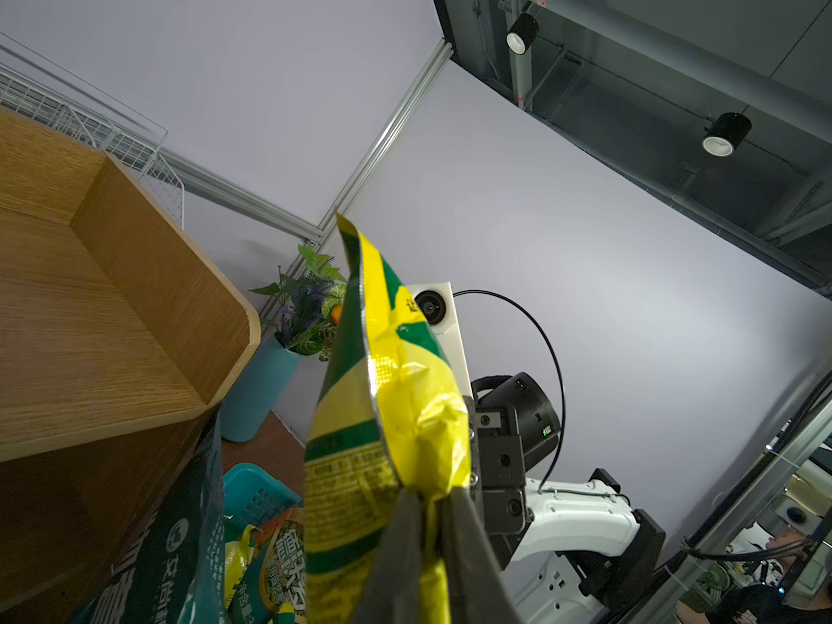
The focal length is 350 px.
Alignment to the bag seen at (380,432), two components please: lateral and vertical. Roughly is fine. Spell it out. -> left by one centimetre, up by three centimetres
How far from the camera would you say the bag seen at (380,432) is? Roughly is fine. Spell it out. -> eight centimetres
